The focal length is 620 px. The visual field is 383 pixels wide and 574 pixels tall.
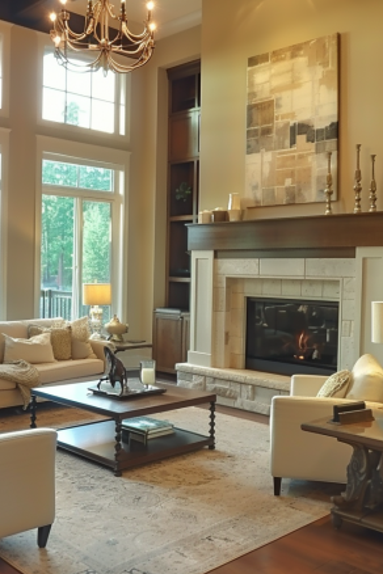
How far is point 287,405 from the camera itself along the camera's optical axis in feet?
12.5

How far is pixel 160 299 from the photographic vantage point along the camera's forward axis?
8402mm

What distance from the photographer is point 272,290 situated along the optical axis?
646 centimetres

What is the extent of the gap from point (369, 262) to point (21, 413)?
11.3ft

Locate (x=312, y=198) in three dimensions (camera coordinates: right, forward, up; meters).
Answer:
(1.15, 5.94, 0.85)

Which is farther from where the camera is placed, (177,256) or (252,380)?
(177,256)

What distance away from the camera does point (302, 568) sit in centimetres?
301

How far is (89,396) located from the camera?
15.1ft

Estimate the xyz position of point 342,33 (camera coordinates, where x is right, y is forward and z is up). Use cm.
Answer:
(139, 569, 233)

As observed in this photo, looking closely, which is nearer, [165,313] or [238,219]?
[238,219]

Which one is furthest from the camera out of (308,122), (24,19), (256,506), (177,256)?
(177,256)

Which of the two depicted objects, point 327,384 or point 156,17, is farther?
point 156,17

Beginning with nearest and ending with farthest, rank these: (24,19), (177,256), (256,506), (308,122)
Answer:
1. (256,506)
2. (308,122)
3. (24,19)
4. (177,256)

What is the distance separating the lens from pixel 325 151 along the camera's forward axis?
5.82 metres

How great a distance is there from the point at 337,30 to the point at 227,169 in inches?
69.2

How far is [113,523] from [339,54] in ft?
14.8

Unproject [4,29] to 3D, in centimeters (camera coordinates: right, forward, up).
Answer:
(-217, 702, 299)

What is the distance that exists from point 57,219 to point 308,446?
4936 mm

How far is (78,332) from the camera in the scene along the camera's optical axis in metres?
6.57

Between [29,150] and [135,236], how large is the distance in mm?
1958

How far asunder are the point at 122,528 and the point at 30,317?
4359mm

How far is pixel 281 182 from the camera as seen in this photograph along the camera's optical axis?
6.19 meters

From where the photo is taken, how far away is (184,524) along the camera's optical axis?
3.44m
